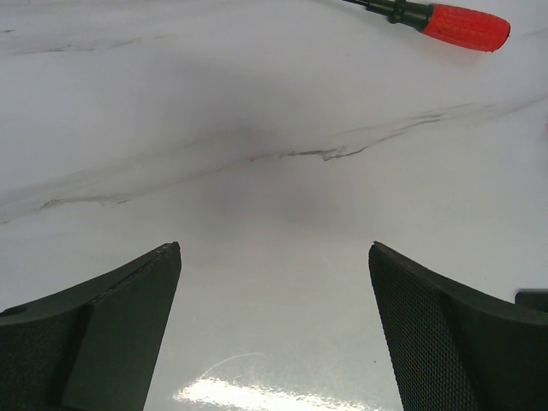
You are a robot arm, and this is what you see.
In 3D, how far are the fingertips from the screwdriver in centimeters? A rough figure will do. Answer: 21 centimetres
